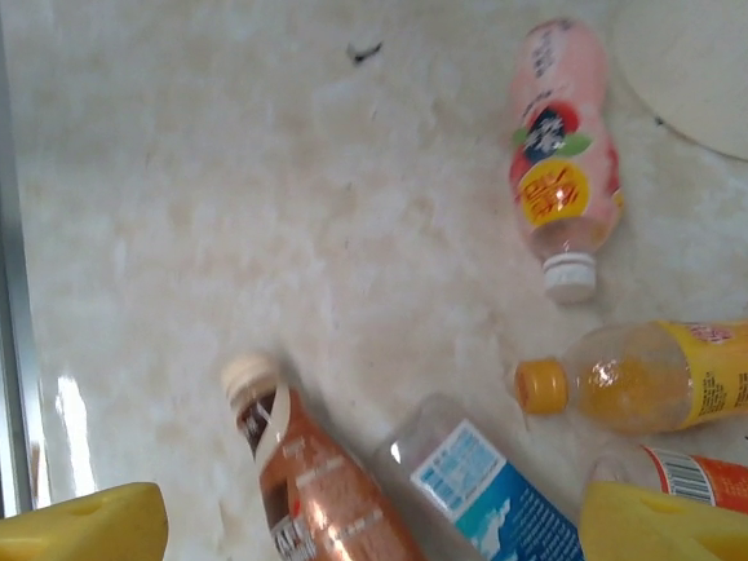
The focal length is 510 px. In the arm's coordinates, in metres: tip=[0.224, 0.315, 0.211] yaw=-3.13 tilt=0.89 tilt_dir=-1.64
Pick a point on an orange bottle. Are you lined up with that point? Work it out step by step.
Orange bottle: pixel (655, 380)
Spot straight below the gripper: (343, 533)
Gap right in the image: about 0.163 m
Gap up in the image: about 0.072 m
Image right, in the arm's axes = (cos(yaw), sin(yaw)) = (cos(-3.13), sin(-3.13)) = (-1.000, -0.012)
Image up, in the arm's axes = (-sin(yaw), cos(yaw)) = (0.012, -1.000)
Move = gap right * image right + gap up * image up = 0.163 * (-1.000, -0.012) + 0.072 * (0.012, -1.000) = (-0.162, -0.074) m
Target = tip + move = (0.224, 0.315) + (-0.162, -0.074) = (0.062, 0.241) m
Distance to move = sqrt((-0.162)^2 + (-0.074)^2) = 0.178 m
Lined up (within 0.02 m)? 0.178 >= 0.02, so no
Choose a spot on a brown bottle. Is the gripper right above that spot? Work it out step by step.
Brown bottle: pixel (333, 518)
Spot straight below the gripper: (343, 533)
Gap right in the image: about -0.004 m
Gap up in the image: about 0.006 m
Image right, in the arm's axes = (cos(yaw), sin(yaw)) = (cos(-3.13), sin(-3.13)) = (-1.000, -0.012)
Image up, in the arm's axes = (-sin(yaw), cos(yaw)) = (0.012, -1.000)
Move = gap right * image right + gap up * image up = -0.004 * (-1.000, -0.012) + 0.006 * (0.012, -1.000) = (0.004, -0.006) m
Target = tip + move = (0.224, 0.315) + (0.004, -0.006) = (0.228, 0.309) m
Distance to move = sqrt(0.004^2 + (-0.006)^2) = 0.007 m
Lined up (within 0.02 m)? 0.007 < 0.02, so yes
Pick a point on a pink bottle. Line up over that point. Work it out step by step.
Pink bottle: pixel (558, 155)
Spot straight below the gripper: (343, 533)
Gap right in the image: about 0.129 m
Gap up in the image: about 0.213 m
Image right, in the arm's axes = (cos(yaw), sin(yaw)) = (cos(-3.13), sin(-3.13)) = (-1.000, -0.012)
Image up, in the arm's axes = (-sin(yaw), cos(yaw)) = (0.012, -1.000)
Move = gap right * image right + gap up * image up = 0.129 * (-1.000, -0.012) + 0.213 * (0.012, -1.000) = (-0.126, -0.215) m
Target = tip + move = (0.224, 0.315) + (-0.126, -0.215) = (0.098, 0.100) m
Distance to move = sqrt((-0.126)^2 + (-0.215)^2) = 0.249 m
Lined up already (within 0.02 m)? 0.249 >= 0.02, so no
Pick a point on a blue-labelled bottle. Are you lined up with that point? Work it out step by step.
Blue-labelled bottle: pixel (500, 518)
Spot straight below the gripper: (343, 533)
Gap right in the image: about 0.071 m
Gap up in the image: about 0.005 m
Image right, in the arm's axes = (cos(yaw), sin(yaw)) = (cos(-3.13), sin(-3.13)) = (-1.000, -0.012)
Image up, in the arm's axes = (-sin(yaw), cos(yaw)) = (0.012, -1.000)
Move = gap right * image right + gap up * image up = 0.071 * (-1.000, -0.012) + 0.005 * (0.012, -1.000) = (-0.071, -0.006) m
Target = tip + move = (0.224, 0.315) + (-0.071, -0.006) = (0.153, 0.309) m
Distance to move = sqrt((-0.071)^2 + (-0.006)^2) = 0.071 m
Lined up (within 0.02 m)? 0.071 >= 0.02, so no
